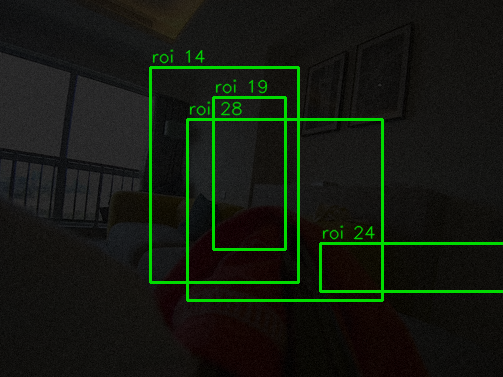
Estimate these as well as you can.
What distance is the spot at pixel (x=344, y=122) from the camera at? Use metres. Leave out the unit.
1.83
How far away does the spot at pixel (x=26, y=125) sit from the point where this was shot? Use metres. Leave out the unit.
3.05
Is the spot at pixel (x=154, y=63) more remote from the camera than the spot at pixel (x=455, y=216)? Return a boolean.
True
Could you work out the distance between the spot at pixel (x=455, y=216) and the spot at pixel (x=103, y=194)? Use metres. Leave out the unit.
3.62
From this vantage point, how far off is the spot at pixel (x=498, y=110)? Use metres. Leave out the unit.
1.09
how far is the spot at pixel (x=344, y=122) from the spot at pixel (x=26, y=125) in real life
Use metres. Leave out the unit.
3.38
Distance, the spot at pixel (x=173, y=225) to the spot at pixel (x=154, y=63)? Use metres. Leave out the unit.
2.07
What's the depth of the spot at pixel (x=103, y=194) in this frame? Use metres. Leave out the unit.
3.43
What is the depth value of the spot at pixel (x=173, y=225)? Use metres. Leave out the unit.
2.73
